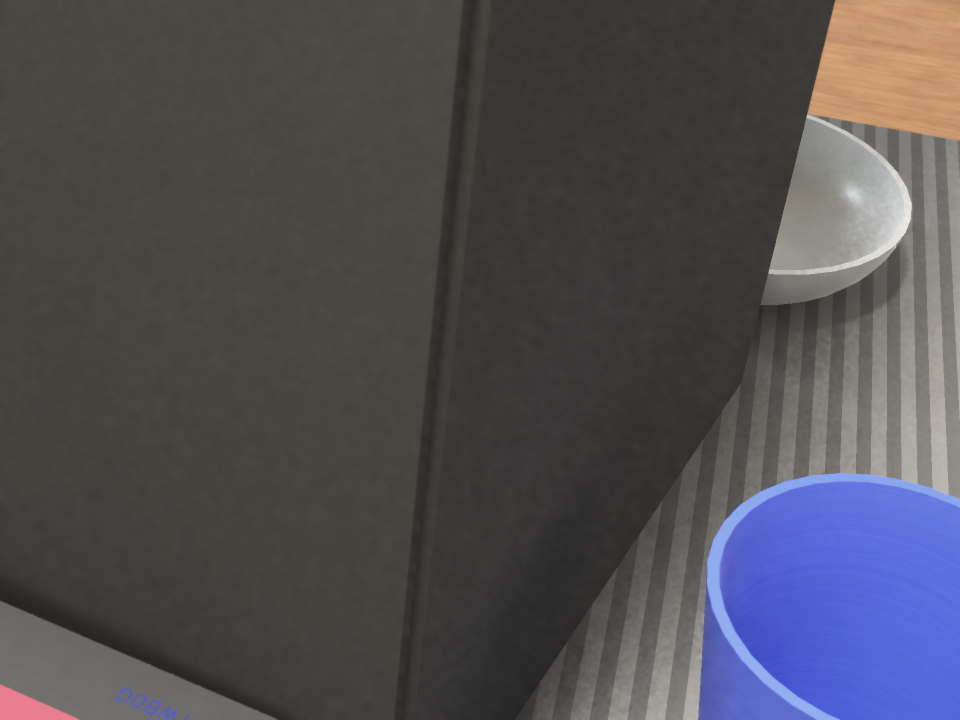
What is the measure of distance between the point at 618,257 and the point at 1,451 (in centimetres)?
15.9

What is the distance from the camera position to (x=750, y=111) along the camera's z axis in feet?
1.590

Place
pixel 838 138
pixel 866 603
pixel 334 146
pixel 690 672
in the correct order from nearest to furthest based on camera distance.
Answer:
1. pixel 334 146
2. pixel 866 603
3. pixel 690 672
4. pixel 838 138

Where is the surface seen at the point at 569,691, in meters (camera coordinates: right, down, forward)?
(0.027, 0.100, 0.505)

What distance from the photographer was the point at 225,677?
0.420 metres

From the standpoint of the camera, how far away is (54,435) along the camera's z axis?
40.0cm

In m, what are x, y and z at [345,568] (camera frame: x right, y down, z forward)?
(-0.030, 0.047, 0.375)

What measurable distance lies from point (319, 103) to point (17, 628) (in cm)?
18.9

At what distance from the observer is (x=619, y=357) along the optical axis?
0.451 meters

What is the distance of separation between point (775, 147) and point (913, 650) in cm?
16.7

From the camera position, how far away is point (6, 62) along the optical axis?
1.120 ft

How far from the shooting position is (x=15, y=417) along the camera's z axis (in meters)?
0.404

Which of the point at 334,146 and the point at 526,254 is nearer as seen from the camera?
the point at 334,146

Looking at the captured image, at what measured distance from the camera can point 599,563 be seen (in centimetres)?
52.2

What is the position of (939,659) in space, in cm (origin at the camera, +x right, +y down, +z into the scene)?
(12.4, 8.1, 45.2)

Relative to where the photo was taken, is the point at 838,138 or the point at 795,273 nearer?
the point at 795,273

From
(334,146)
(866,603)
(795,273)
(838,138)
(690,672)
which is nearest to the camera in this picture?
(334,146)

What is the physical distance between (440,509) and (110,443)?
85 mm

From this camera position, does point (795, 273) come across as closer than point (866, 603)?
No

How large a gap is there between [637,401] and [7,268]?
0.628 ft

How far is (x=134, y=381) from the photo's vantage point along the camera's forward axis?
1.232 ft

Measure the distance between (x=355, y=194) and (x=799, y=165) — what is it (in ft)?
1.451

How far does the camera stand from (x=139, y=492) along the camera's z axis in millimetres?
396
